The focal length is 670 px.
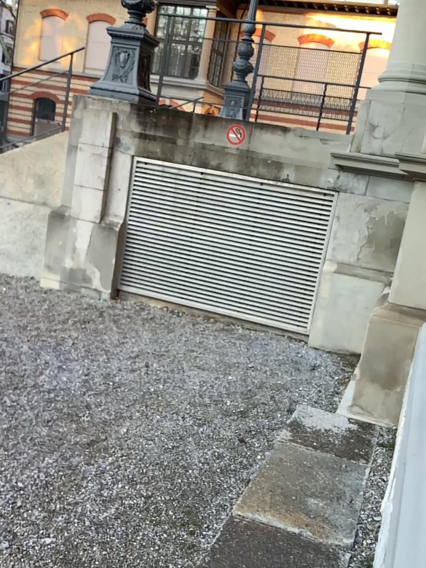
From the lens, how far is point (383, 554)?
183 centimetres

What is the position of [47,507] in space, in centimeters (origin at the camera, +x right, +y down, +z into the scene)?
(-77, 104, 311)

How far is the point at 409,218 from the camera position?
492 centimetres

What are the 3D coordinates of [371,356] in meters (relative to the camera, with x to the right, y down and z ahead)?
(1.16, 0.54, 4.98)

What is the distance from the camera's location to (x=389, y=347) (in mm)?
4911

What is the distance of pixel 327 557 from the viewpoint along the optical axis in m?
3.06

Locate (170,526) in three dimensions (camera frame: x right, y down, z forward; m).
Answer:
(-0.20, 1.14, 3.15)

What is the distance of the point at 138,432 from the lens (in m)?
4.17

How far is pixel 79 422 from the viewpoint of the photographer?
164 inches

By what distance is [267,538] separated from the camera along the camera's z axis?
10.3ft

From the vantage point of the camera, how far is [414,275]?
4.89 meters

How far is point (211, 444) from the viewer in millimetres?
4165
